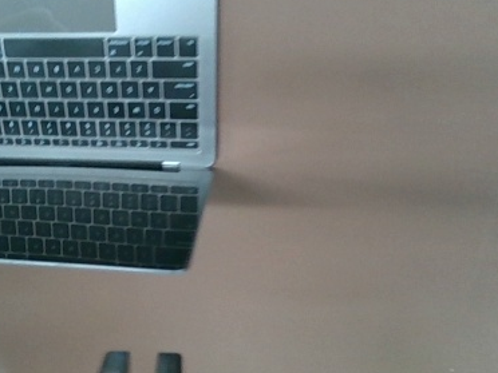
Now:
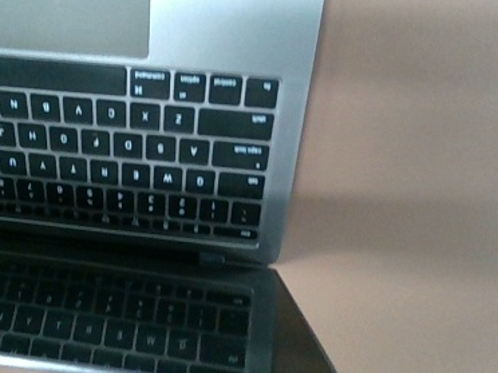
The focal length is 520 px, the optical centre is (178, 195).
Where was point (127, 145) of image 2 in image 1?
[109, 89]
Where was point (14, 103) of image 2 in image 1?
[36, 69]
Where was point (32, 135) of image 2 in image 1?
[49, 89]
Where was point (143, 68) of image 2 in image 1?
[114, 38]
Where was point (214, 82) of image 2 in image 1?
[158, 43]
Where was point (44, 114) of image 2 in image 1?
[56, 74]
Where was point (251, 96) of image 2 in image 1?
[181, 50]
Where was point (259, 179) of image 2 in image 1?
[194, 105]
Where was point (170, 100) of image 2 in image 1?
[132, 57]
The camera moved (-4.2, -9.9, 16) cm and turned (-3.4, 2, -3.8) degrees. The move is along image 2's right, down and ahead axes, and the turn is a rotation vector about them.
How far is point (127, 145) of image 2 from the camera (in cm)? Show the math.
In image 1: (109, 89)
Lens distortion: small
With the camera's turn undone = (109, 89) rotated by (3.4, -2, 3.8) degrees = (98, 51)
Disparity in y = 51 - 145 = -94 px
Pixels from centre = 51 - 195 = -144 px
Depth = (focal length * move down - pixels from centre * move ahead) / disparity = (520 * (-9.9) - (-144) * 16) / (-94) = (-5148 - (-2304)) / (-94) = -2844 / (-94) = 30.3 cm
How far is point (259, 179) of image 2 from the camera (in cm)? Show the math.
In image 1: (194, 105)
Lens distortion: small
With the camera's turn undone = (194, 105) rotated by (3.4, -2, 3.8) degrees = (183, 74)
Disparity in y = 74 - 179 = -105 px
Pixels from centre = 74 - 195 = -121 px
Depth = (focal length * move down - pixels from centre * move ahead) / disparity = (520 * (-9.9) - (-121) * 16) / (-105) = (-5148 - (-1936)) / (-105) = -3212 / (-105) = 30.6 cm
